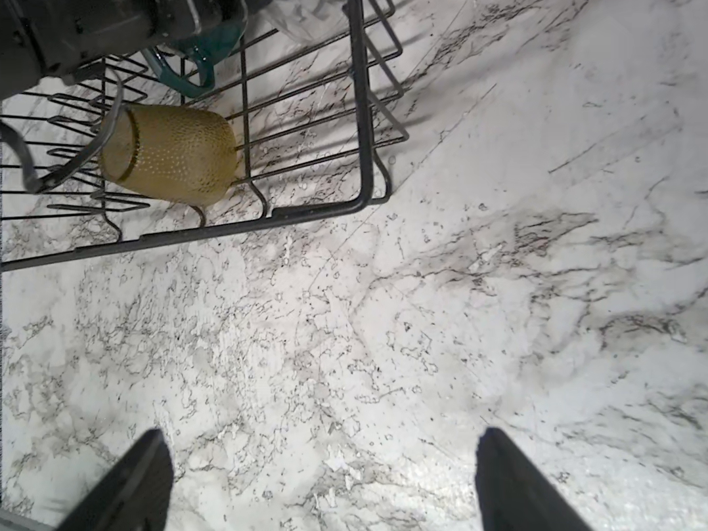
Tell me how the hand must move, in its own frame, to be at the dish rack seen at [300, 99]. [cm]
Left: 1.1 cm, up: 0.2 cm, forward: 28.1 cm.
